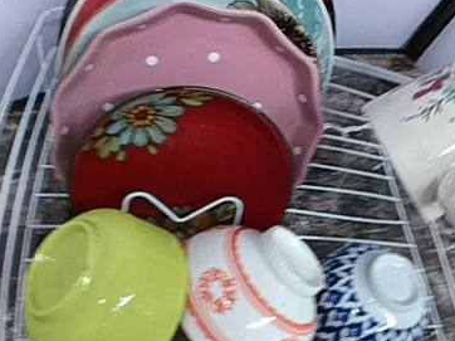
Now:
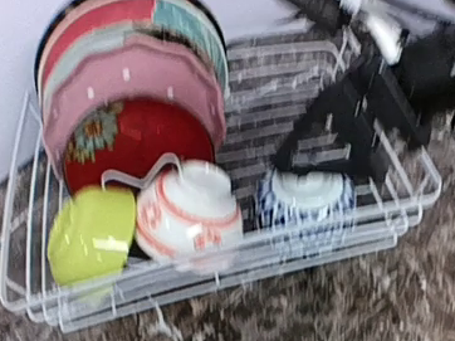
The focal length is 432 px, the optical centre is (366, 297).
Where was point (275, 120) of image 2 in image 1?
[324, 171]
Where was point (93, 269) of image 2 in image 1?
out of view
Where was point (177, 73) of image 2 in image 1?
[281, 85]
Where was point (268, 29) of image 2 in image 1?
hidden
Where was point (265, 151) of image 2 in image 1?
[310, 209]
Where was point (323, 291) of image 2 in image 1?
out of view
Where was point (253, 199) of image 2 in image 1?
hidden
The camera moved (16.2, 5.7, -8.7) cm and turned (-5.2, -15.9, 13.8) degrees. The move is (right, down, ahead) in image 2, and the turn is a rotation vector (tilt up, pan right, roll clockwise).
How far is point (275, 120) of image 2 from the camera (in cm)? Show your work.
In image 1: (324, 171)
Lens distortion: too large to triangulate
Estimated depth ~ 53.3 cm
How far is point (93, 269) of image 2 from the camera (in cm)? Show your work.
In image 1: out of view, so can't triangulate
Estimated depth ~ 31.0 cm
